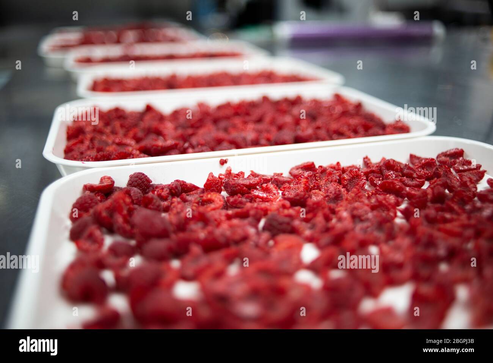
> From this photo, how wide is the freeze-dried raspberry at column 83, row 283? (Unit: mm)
21 millimetres.
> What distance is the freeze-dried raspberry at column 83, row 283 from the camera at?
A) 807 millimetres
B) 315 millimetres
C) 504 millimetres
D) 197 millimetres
B
